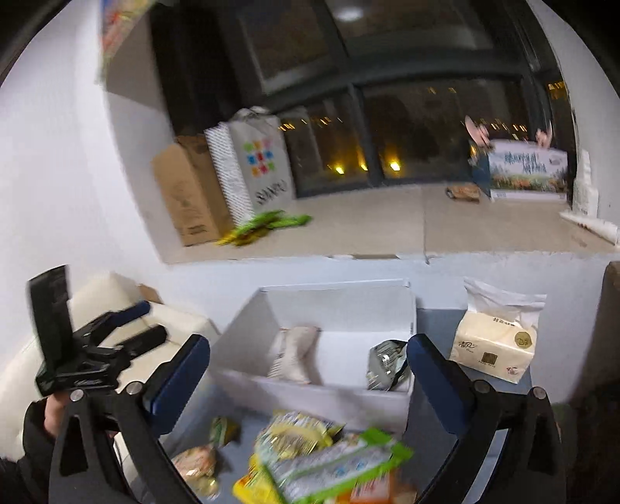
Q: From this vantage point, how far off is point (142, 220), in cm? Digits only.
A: 74.2
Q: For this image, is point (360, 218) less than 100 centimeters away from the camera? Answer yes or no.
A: Yes.
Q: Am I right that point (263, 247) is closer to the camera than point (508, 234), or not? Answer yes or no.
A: No.
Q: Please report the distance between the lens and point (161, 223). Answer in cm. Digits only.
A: 81.3
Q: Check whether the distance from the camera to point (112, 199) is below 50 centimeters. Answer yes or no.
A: No.
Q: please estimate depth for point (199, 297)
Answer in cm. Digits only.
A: 81.7
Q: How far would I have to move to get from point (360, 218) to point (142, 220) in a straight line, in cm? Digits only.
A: 78.2
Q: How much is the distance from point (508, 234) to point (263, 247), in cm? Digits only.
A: 59.1
